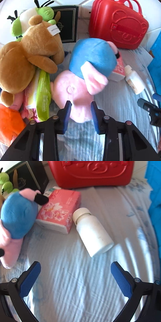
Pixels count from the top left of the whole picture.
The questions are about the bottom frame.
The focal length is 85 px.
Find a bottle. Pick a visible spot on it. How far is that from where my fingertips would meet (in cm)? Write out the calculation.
Where the fingertips would meet: pixel (76, 260), depth: about 12.9 cm
Bottle: pixel (92, 231), depth: about 15.9 cm
Forward = object depth - fingertip depth = 15.9 - 12.9 = 3.0 cm
Right of the fingertips: about 3.0 cm
Down from the fingertips: about -4.7 cm
Distance = sqrt(forward^2 + right^2 + down^2) = sqrt(3.0^2 + 3.0^2 + (-4.7)^2) = 6.3 cm
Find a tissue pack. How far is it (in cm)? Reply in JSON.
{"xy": [59, 210], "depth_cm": 18.5}
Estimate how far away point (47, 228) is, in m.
0.215
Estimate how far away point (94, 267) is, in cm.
16.7
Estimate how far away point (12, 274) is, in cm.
18.0
